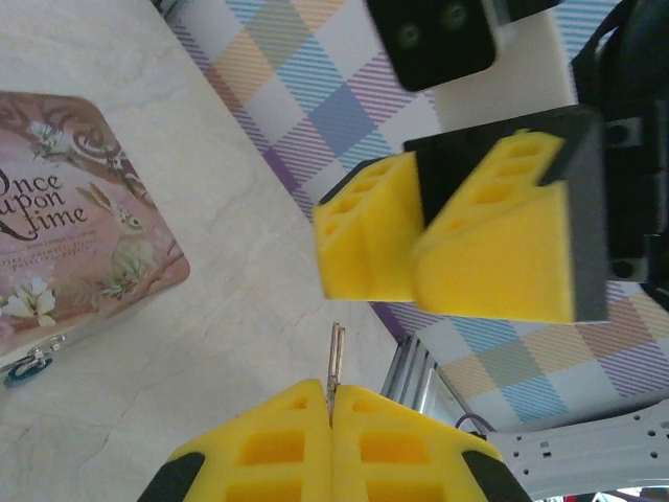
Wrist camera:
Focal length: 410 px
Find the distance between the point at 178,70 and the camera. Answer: Somewhere near 60.7 centimeters.
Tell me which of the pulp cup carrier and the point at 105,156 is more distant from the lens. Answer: The camera can't see the pulp cup carrier from here.
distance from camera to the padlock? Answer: It's about 25.5 centimeters away.
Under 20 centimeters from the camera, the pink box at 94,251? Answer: no
